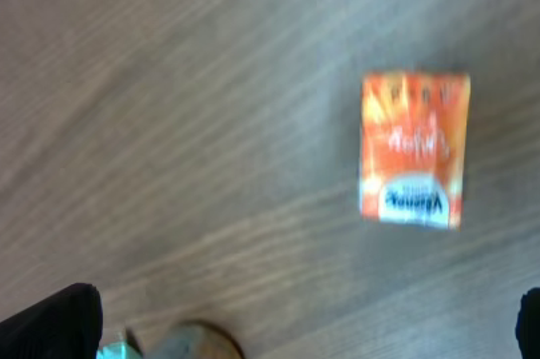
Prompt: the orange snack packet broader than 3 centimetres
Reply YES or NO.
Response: YES.

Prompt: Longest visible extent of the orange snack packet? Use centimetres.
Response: Around 7.3 centimetres.

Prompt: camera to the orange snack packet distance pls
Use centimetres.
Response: Around 20.5 centimetres.

